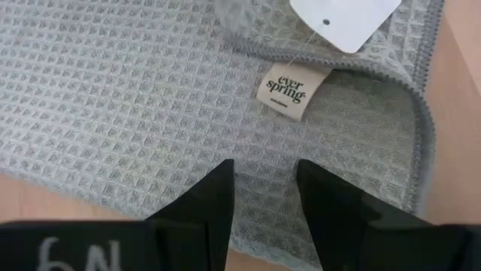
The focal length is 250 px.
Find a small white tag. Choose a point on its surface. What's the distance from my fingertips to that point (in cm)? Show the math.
Where the fingertips would meet: pixel (263, 177), depth ≈ 10.9 cm
Small white tag: pixel (291, 82), depth ≈ 10.8 cm
Ahead = object depth - fingertip depth = 10.8 - 10.9 = -0.1 cm
Right of the fingertips ≈ 1.2 cm
Down from the fingertips ≈ -4.2 cm
Total distance = √(ahead² + right² + down²) = √((-0.1)² + 1.2² + (-4.2)²) = 4.4 cm
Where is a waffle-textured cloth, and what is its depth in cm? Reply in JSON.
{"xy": [131, 74], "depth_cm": 12.8}
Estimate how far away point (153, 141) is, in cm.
12.0
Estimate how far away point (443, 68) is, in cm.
10.0
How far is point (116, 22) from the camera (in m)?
0.14
